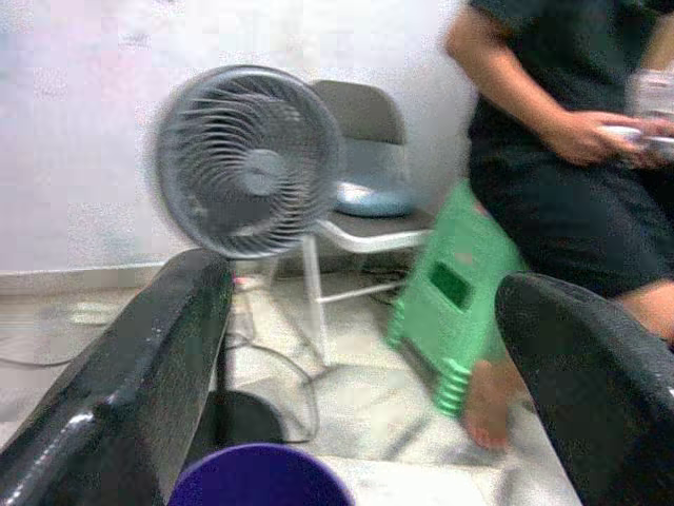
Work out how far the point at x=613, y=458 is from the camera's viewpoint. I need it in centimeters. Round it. Roughly 6 centimeters from the viewpoint.
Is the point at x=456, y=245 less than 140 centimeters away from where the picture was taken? yes
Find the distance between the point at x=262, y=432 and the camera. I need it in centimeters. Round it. Estimated at 92 centimeters.
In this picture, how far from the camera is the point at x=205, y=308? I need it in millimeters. Roughly 81 millimeters from the viewpoint.
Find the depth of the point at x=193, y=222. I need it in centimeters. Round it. It's 55 centimeters away.
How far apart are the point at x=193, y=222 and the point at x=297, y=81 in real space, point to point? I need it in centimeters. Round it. Somewhere around 23 centimeters.
